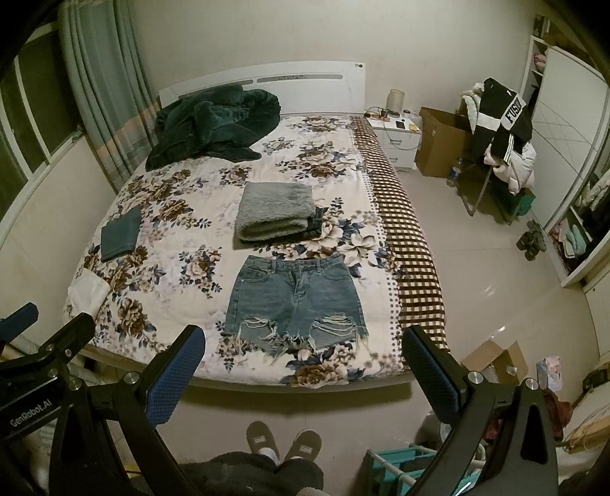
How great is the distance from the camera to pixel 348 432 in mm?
885

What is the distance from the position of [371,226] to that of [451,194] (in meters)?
1.538

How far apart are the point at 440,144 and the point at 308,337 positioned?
1.974 m

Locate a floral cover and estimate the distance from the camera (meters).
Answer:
(183, 213), 1.073 meters

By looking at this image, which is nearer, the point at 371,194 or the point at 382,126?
the point at 371,194

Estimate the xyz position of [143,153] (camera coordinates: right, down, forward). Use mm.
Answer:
(-1431, -945, 1617)

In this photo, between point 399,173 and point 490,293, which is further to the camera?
point 399,173

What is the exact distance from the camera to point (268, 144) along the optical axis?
4.732 ft

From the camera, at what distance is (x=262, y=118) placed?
1550 mm

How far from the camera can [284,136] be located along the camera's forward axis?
1.499 meters

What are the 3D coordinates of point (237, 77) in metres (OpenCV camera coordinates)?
(-0.542, -1.541, 1.508)

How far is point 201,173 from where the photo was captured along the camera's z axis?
4.190ft

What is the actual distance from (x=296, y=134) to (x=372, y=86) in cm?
92.6

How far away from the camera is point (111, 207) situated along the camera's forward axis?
117.1 centimetres

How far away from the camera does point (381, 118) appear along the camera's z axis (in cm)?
172.2

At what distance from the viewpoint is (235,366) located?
0.692 metres

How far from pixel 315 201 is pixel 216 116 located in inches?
37.29

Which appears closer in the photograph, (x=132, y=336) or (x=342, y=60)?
(x=132, y=336)
